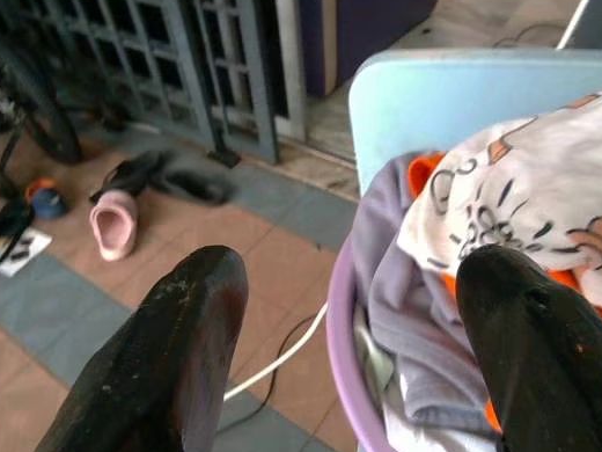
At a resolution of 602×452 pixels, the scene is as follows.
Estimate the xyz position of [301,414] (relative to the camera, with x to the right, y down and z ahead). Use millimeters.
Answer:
(1, 336, 824)

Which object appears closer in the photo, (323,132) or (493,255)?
(493,255)

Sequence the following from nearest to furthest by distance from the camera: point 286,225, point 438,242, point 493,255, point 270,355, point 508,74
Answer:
point 493,255 < point 438,242 < point 508,74 < point 270,355 < point 286,225

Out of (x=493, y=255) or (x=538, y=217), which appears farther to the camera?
(x=538, y=217)

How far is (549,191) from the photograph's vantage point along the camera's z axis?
197mm

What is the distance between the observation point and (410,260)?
10.47 inches

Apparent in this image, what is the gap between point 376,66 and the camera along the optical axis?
15.39 inches

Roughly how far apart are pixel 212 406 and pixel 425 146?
36.7 cm

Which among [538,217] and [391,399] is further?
[391,399]

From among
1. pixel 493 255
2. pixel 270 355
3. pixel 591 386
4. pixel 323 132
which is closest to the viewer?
pixel 591 386

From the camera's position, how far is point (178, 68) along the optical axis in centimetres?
119.9

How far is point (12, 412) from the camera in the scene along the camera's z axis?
34.31 inches

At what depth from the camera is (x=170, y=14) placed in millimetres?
1080

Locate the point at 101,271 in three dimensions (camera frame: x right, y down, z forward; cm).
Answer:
(-44.8, 10.4, 106.6)

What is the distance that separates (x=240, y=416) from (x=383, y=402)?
2.157ft

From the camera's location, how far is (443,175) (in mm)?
269

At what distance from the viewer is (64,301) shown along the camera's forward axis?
102.1 cm

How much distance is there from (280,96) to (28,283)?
2.464 ft

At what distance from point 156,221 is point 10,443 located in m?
0.535

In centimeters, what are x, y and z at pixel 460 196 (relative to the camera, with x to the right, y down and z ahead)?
(8.4, -1.5, 24.7)

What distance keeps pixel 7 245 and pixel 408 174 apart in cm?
111.7

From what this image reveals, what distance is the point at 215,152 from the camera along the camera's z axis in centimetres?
128.8

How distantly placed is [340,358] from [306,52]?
3.859 feet
